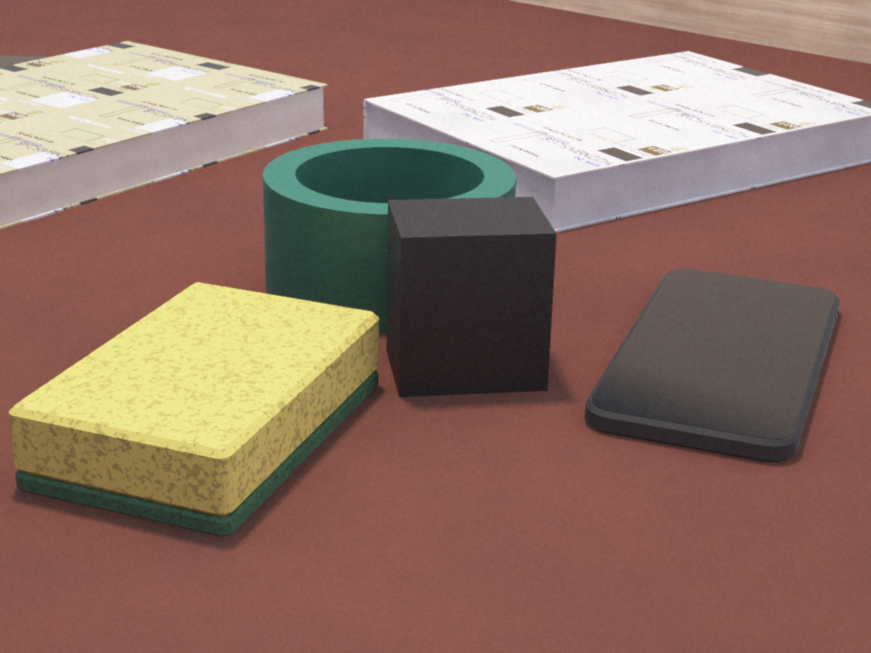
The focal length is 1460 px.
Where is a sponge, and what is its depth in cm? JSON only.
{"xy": [196, 407], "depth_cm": 43.6}
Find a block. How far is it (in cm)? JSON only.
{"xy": [469, 295], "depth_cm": 49.8}
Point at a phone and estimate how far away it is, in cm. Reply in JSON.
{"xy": [719, 366], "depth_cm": 52.0}
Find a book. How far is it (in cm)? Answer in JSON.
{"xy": [636, 132], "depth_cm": 73.2}
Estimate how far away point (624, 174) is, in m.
0.69
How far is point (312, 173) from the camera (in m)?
0.61
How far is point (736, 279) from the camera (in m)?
0.60
